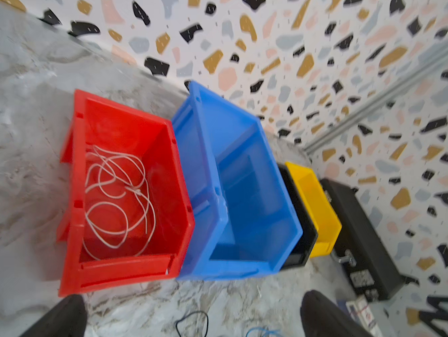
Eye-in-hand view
- Would you say the red bin at column 110, row 126 is narrower than 0.2 meters? Return a boolean.
- true
- Toward the blue bin at column 246, row 235, how far does the yellow bin at column 322, row 214 need to go in each camera direction: left/right, up/down, forward/back?
- left 0.202 meters, down 0.010 meters, back 0.137 meters
- In this image, would the red bin at column 110, row 126 be right or left of the yellow bin at column 322, row 214?
- left
- To get the red bin at column 110, row 126 over to the yellow bin at column 322, row 214, would it have to move closer to the camera or farther from the camera?
- farther
- In the image, should the yellow bin at column 322, row 214 move up or down to reach the red bin at column 110, row 126?
- up
